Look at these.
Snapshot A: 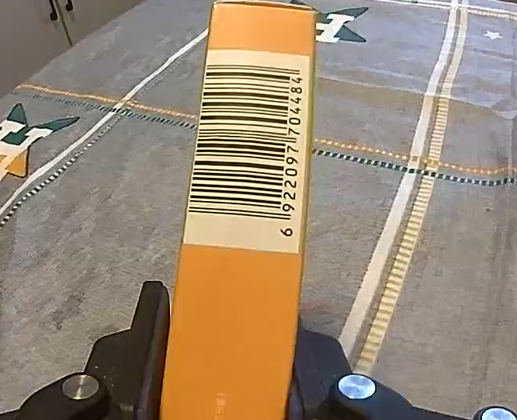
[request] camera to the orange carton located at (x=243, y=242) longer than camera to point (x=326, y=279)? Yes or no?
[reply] No
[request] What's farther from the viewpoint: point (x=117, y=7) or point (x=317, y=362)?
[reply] Point (x=117, y=7)
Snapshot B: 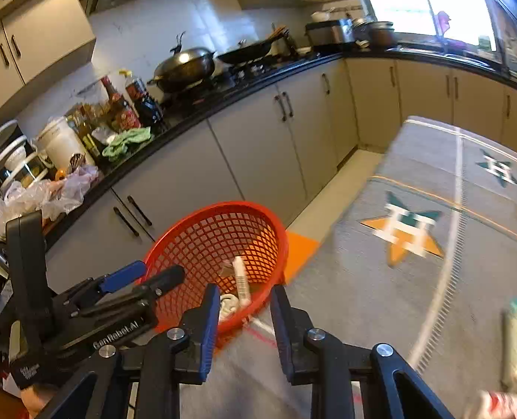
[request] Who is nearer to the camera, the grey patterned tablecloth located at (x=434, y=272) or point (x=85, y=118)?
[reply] The grey patterned tablecloth located at (x=434, y=272)
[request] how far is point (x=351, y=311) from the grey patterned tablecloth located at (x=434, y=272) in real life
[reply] 95 millimetres
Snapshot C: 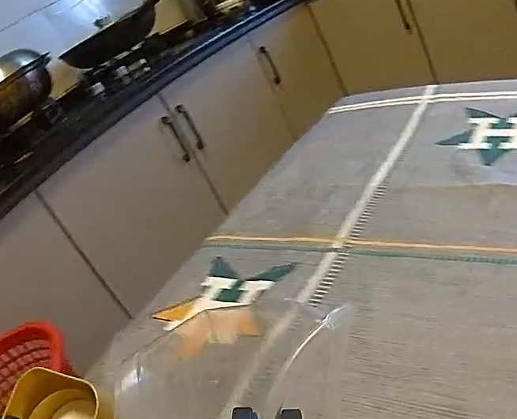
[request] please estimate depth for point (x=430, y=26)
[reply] 1390 millimetres
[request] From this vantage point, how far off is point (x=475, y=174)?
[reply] 337 millimetres
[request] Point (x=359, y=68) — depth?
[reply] 1635 millimetres
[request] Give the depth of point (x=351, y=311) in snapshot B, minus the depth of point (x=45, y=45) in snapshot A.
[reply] -862 millimetres
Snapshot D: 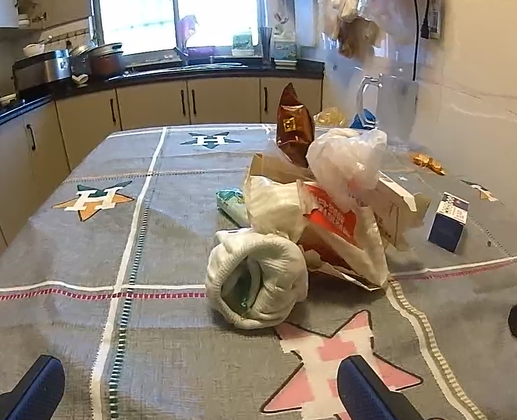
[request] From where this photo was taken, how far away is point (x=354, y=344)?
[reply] 184 millimetres
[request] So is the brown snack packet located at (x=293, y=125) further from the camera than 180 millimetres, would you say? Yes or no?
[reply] Yes
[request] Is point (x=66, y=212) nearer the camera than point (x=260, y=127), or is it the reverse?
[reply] Point (x=66, y=212)
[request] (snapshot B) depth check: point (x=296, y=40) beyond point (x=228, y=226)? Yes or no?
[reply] Yes
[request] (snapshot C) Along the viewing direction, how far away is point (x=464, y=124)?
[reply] 410 millimetres
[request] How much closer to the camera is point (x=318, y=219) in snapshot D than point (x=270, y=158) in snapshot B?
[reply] 797 millimetres
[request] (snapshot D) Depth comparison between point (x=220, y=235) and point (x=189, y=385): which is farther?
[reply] Point (x=220, y=235)
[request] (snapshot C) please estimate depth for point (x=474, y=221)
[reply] 294 millimetres
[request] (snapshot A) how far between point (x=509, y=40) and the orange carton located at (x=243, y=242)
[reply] 361 millimetres
